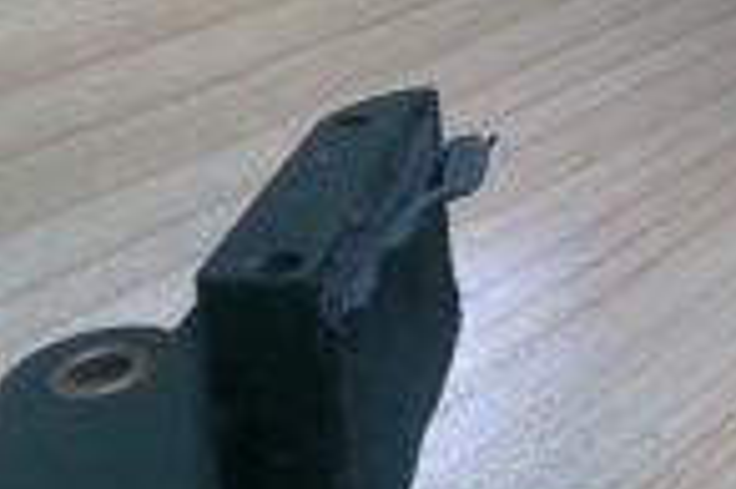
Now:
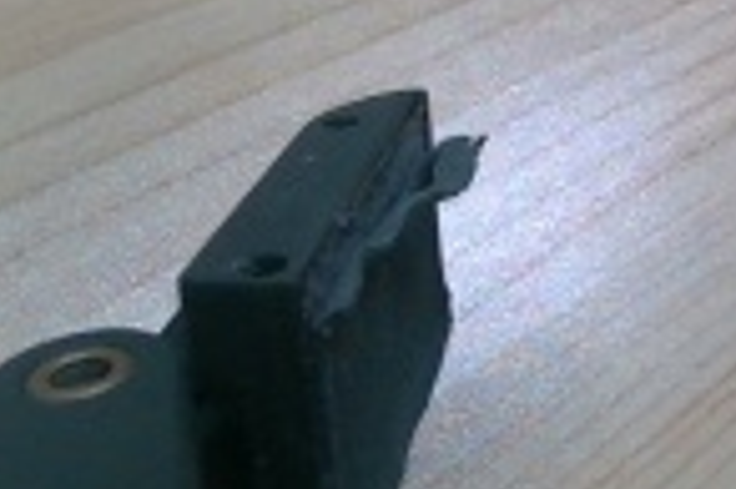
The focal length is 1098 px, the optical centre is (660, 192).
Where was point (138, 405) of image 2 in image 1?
on the gripper
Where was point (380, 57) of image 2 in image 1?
hidden
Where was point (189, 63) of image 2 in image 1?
[131, 237]
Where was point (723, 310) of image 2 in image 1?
[615, 449]
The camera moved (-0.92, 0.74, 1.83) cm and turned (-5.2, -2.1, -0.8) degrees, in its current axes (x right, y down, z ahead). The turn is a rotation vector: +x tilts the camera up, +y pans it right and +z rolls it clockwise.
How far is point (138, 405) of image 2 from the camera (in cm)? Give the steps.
Same point in image 1: it moves with the camera, so can't triangulate
Estimated depth ≈ 6.8 cm
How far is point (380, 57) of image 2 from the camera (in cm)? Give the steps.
Same point in image 1: hidden, so can't triangulate
Estimated depth ≈ 14.5 cm
